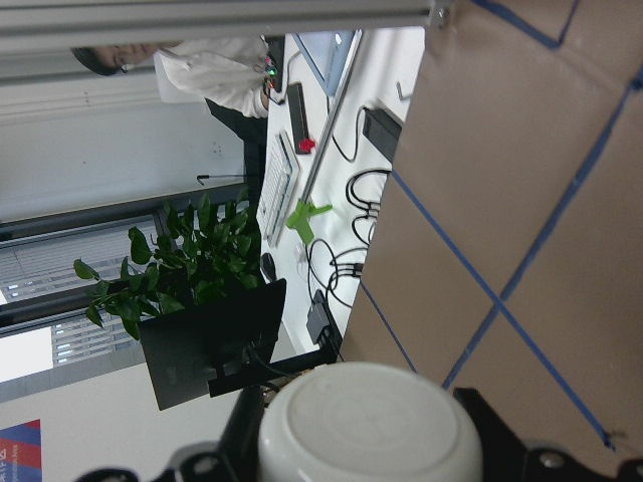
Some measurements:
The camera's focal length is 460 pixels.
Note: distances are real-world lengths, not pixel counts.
Measured point to point, point (208, 252) and point (566, 313) are 257.1 centimeters apart.
Out of point (566, 313) and point (328, 86), the one further from the camera is point (328, 86).
In the comparison between point (358, 358) and point (208, 252), the closer to the camera is point (358, 358).
Of point (421, 118) and point (261, 371), the one with the larger depth is point (261, 371).
The distance from point (561, 402) to point (261, 371) is 80.3 centimeters.
